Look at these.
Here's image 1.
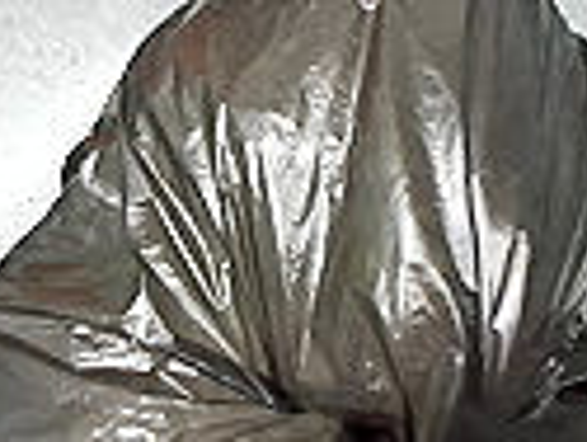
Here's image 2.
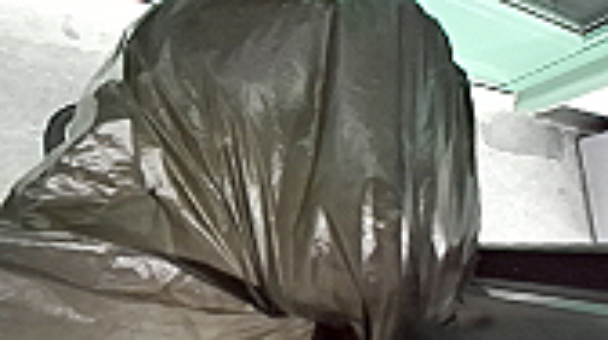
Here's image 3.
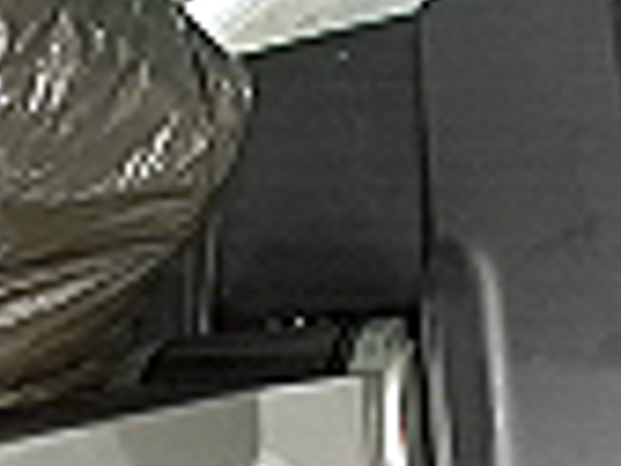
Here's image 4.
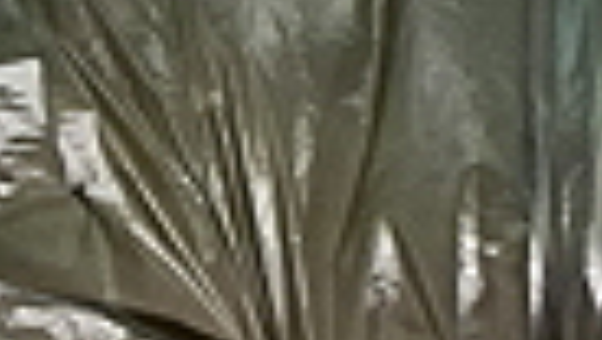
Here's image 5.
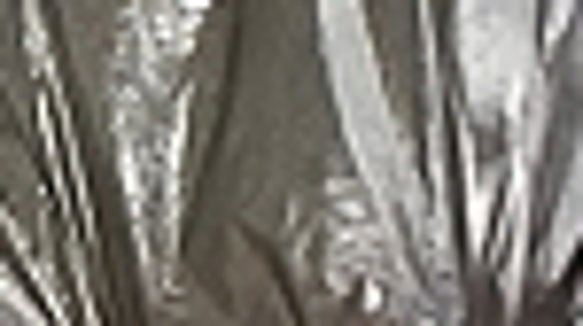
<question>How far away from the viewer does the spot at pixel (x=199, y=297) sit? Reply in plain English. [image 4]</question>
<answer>The spot at pixel (x=199, y=297) sits 0.13 m from the camera.</answer>
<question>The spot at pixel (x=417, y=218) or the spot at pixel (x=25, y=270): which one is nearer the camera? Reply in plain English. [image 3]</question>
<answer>Comparing how far the spot at pixel (x=417, y=218) and the spot at pixel (x=25, y=270) are from the camera, the nearer is the spot at pixel (x=25, y=270).</answer>
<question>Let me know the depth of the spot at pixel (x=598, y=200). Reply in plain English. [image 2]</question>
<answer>Relative to the camera, the spot at pixel (x=598, y=200) sits at a depth of 1.29 m.</answer>
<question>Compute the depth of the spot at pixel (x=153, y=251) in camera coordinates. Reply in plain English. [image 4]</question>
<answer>The camera is separated from the spot at pixel (x=153, y=251) by 0.13 m.</answer>
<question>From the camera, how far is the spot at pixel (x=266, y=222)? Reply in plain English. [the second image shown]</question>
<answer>The z-distance from the camera to the spot at pixel (x=266, y=222) is 0.13 m.</answer>
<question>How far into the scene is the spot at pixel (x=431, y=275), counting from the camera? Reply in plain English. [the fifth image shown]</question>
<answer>The spot at pixel (x=431, y=275) appears at a camera distance of 0.13 m.</answer>
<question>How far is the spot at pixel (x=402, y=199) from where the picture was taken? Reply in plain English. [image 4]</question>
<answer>From the lens, the spot at pixel (x=402, y=199) is about 0.13 m away.</answer>
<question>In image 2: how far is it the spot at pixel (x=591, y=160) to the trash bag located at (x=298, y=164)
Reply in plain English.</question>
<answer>Measured in 3D, the distance from the spot at pixel (x=591, y=160) to the trash bag located at (x=298, y=164) is 1.65 m.</answer>
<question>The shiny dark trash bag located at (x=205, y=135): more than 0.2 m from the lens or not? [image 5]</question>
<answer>No.</answer>
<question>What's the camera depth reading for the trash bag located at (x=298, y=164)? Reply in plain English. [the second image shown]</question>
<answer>Seen from the camera, the trash bag located at (x=298, y=164) lies at a depth of 0.14 m.</answer>
